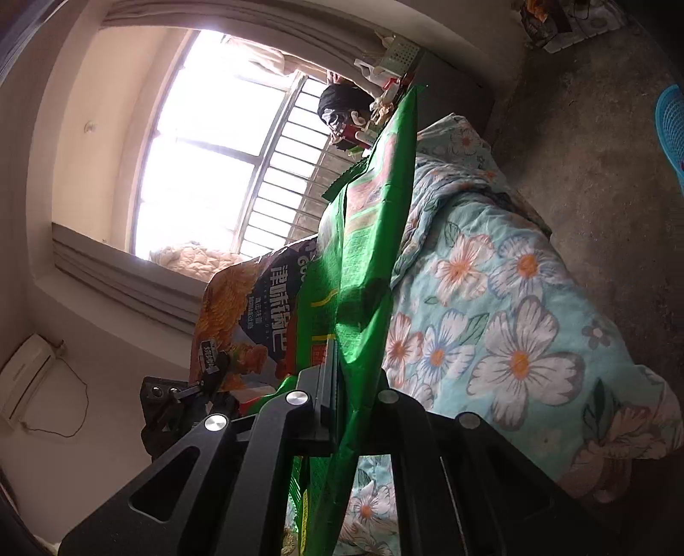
(1) What's the z-distance of the spot at pixel 538,276 from the camera?
Solution: 0.12 m.
(2) Please tell me the depth of the spot at pixel 216,246 as seen from the camera.
Solution: 2.35 m.
(3) Between the spot at pixel 459,174 and the spot at pixel 154,219, which is at greater depth?
Solution: The spot at pixel 154,219.
